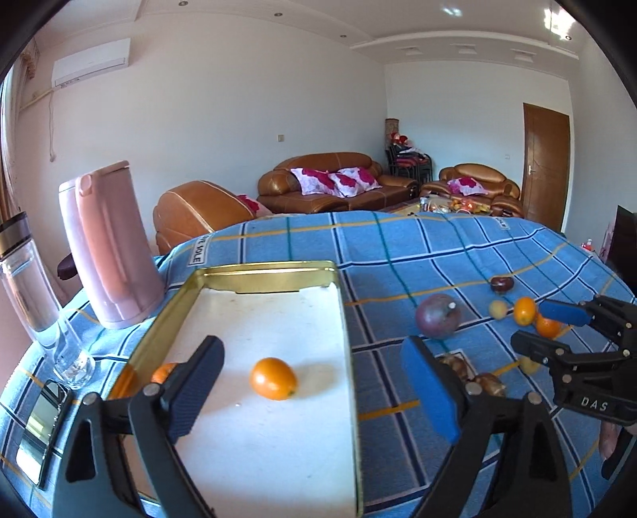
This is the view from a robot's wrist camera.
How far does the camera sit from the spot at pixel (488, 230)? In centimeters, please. 39.2 cm.
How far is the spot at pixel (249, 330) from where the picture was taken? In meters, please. 0.266 m.
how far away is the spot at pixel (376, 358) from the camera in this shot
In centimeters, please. 22.2 cm.
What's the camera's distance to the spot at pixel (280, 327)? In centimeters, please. 26.8 cm.
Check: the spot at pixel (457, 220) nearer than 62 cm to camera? Yes.
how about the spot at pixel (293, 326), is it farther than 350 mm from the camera No.
